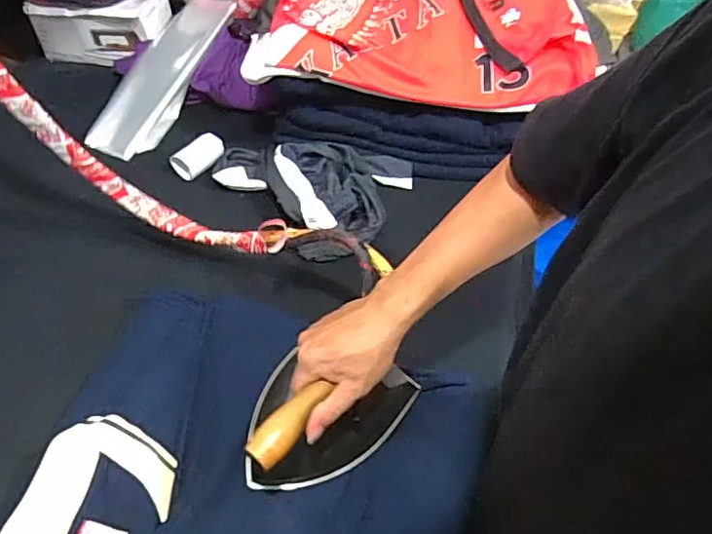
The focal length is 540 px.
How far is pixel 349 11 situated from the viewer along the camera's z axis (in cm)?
80.6

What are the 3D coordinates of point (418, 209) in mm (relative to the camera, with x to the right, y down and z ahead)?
(104, -98, 912)

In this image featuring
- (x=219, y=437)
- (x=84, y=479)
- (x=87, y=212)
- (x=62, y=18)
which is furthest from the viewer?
(x=62, y=18)

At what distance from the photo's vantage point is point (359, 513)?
1.907 feet

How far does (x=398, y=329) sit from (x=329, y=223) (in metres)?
0.326

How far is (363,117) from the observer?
2.776ft

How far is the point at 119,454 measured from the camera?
0.557 meters

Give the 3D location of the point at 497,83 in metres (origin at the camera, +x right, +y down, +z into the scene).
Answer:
(0.215, -0.280, 0.819)

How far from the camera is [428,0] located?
800mm

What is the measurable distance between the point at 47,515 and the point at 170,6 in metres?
0.898

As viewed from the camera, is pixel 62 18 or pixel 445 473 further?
pixel 62 18

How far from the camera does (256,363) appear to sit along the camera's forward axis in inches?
26.67

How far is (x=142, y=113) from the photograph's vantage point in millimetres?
944

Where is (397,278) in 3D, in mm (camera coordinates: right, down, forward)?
(39, 10, 516)

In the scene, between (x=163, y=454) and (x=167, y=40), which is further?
(x=167, y=40)

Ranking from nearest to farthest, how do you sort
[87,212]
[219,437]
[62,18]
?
[219,437] → [87,212] → [62,18]

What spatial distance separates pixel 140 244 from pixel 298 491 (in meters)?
0.444

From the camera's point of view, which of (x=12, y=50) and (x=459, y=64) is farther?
(x=12, y=50)

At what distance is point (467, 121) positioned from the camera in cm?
87.1

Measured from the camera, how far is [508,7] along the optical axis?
0.816 m

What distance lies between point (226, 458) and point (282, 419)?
13.8 cm

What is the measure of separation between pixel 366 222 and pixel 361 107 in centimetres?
17.9

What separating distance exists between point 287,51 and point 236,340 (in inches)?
16.27
